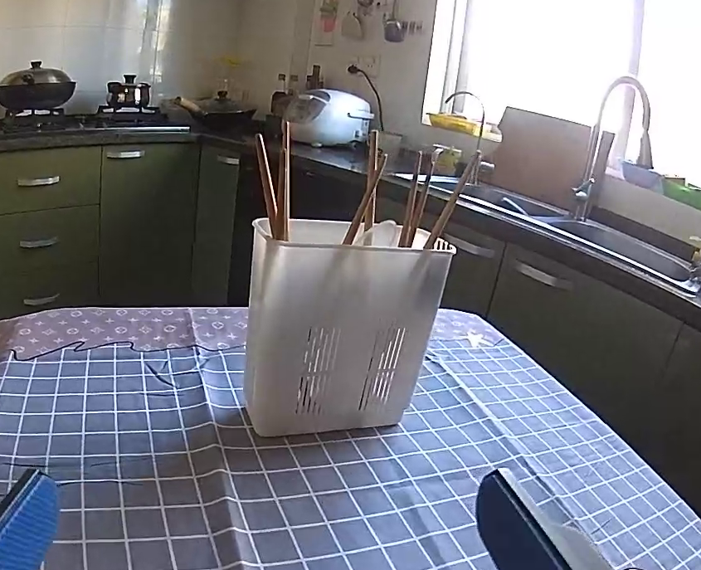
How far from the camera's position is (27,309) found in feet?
5.198

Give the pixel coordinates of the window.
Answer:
(636,39)

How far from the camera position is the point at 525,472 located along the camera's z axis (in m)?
0.388

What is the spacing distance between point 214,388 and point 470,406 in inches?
9.51

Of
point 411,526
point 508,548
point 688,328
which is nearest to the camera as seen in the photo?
point 508,548

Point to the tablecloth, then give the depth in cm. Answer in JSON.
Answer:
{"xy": [271, 538], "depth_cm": 28.3}

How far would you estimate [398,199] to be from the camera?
1.223 m

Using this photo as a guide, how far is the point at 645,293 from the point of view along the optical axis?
2.690 ft

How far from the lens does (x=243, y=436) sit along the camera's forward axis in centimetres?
37.3

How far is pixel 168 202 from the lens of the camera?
1.845 metres

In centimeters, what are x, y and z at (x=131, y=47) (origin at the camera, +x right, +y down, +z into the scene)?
(-94.1, -110.8, 199.1)

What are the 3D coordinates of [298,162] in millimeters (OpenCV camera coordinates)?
(-145, -358, 1455)

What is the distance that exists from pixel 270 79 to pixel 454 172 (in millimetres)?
1077

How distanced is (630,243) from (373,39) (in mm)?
1268

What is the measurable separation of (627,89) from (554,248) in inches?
30.27

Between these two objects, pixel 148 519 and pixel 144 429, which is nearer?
pixel 148 519

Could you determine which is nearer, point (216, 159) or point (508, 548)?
point (508, 548)

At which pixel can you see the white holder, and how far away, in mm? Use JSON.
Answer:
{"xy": [344, 331], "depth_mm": 361}

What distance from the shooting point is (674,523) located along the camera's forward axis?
347 mm

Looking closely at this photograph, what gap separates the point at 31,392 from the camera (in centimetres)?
36.2

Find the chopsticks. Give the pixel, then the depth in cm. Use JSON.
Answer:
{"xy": [369, 197], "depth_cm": 32.9}
